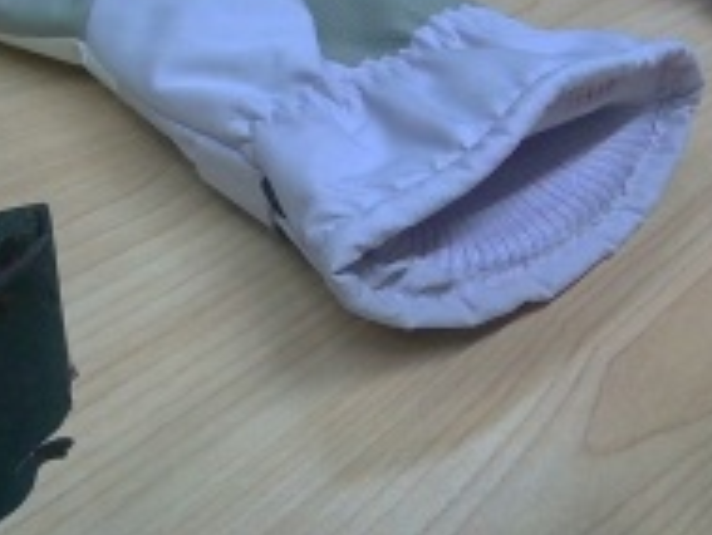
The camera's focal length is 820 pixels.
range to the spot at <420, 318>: 162mm.
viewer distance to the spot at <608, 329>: 173mm.
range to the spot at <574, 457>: 150mm.
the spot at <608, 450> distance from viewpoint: 151mm.
